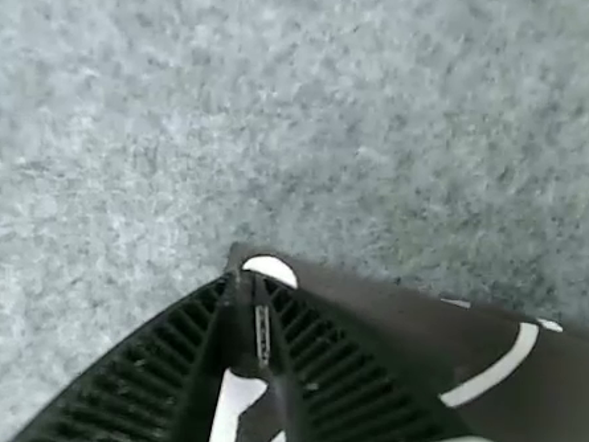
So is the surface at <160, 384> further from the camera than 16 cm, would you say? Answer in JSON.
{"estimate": false}
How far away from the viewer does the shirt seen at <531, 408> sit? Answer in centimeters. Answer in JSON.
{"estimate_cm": 13.2}
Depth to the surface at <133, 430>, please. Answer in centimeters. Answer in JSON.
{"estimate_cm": 8.6}
